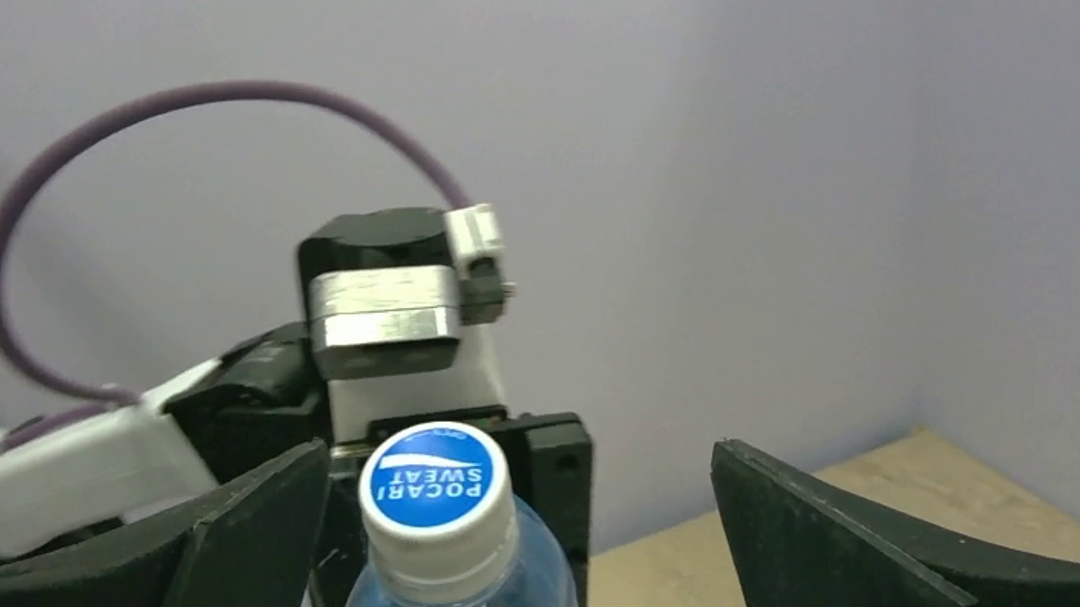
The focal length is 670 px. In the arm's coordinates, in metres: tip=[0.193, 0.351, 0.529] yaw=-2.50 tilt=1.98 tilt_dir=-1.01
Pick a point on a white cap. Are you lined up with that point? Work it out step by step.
White cap: at (435, 497)
Where the gripper would land if it went straight down: (549, 578)
Gap right in the picture ≈ -0.015 m
Gap up in the picture ≈ -0.017 m, ignoring height (the point only appears above the landing spot because of the viewpoint)
Picture right, in the arm's axes = (cos(yaw), sin(yaw)) = (cos(-2.50), sin(-2.50)) = (-0.801, -0.598)
Picture up, in the arm's axes = (-sin(yaw), cos(yaw)) = (0.598, -0.801)
Move = gap right * picture right + gap up * picture up = -0.015 * (-0.801, -0.598) + (-0.017) * (0.598, -0.801) = (0.002, 0.023) m
Goal = tip + move = (0.193, 0.351) + (0.002, 0.023) = (0.195, 0.374) m
Distance to move = sqrt(0.002^2 + 0.023^2) = 0.023 m
Lined up (within 0.02 m)? 0.023 >= 0.02, so no
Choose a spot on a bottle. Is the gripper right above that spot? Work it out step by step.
Bottle: at (463, 592)
Where the gripper would land if it went straight down: (549, 578)
Gap right in the picture ≈ -0.015 m
Gap up in the picture ≈ -0.019 m
Picture right, in the arm's axes = (cos(yaw), sin(yaw)) = (cos(-2.50), sin(-2.50)) = (-0.801, -0.598)
Picture up, in the arm's axes = (-sin(yaw), cos(yaw)) = (0.598, -0.801)
Move = gap right * picture right + gap up * picture up = -0.015 * (-0.801, -0.598) + (-0.019) * (0.598, -0.801) = (0.001, 0.024) m
Goal = tip + move = (0.193, 0.351) + (0.001, 0.024) = (0.194, 0.375) m
Distance to move = sqrt(0.001^2 + 0.024^2) = 0.024 m
Lined up (within 0.02 m)? 0.024 >= 0.02, so no
